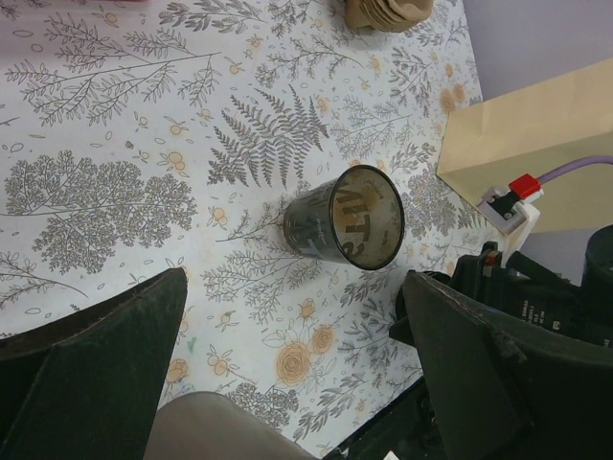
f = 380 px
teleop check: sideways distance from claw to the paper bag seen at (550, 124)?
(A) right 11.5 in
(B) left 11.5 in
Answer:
A
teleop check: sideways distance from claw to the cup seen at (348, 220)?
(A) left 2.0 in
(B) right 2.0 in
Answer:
B
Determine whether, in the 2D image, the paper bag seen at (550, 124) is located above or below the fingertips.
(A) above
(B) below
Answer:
A
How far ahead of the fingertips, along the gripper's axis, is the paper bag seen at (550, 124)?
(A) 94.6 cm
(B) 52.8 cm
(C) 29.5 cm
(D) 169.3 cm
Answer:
C
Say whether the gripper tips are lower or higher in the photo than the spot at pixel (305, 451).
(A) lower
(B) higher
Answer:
B
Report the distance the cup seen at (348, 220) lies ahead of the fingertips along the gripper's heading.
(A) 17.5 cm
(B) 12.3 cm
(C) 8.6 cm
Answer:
A
